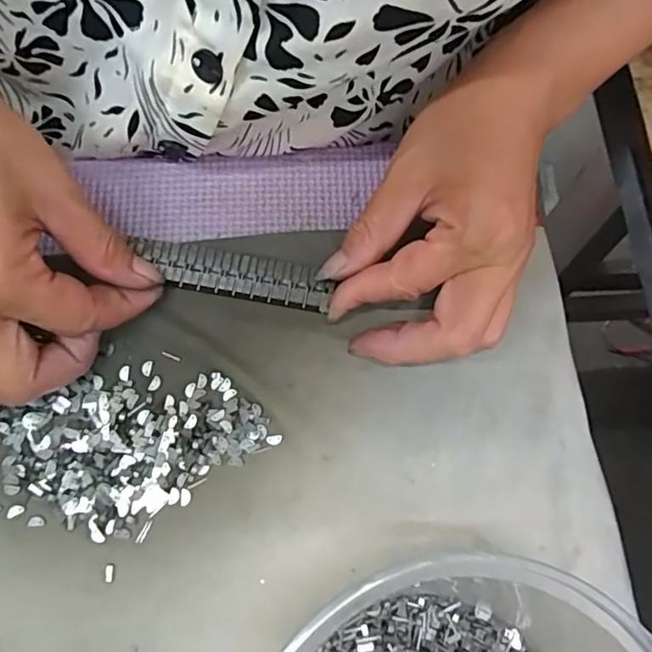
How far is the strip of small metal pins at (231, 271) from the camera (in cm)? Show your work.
Endpoints: (130, 247), (334, 286)
Actual size: about 9.3 cm
Apparent size = sqrt((334 - 130)^2 + (286 - 247)^2) = 208 px
Focal length: about 570 px
Distance = focal length * actual size / apparent size = 570 * 9.3 / 208 = 25.5 cm
